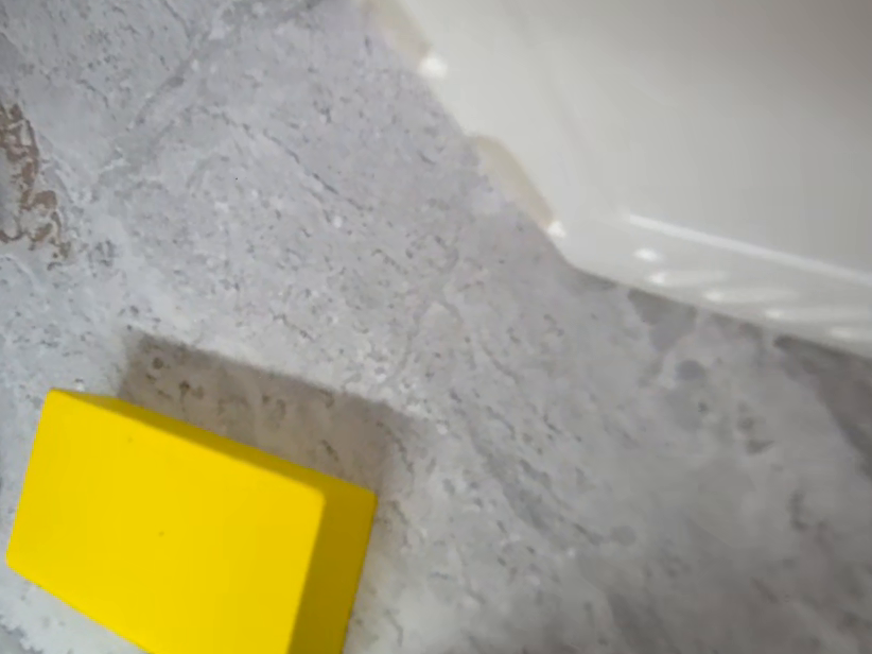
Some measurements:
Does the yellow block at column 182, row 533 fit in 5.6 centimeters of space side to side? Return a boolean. true
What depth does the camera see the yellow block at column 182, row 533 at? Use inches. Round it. The depth is 4 inches.
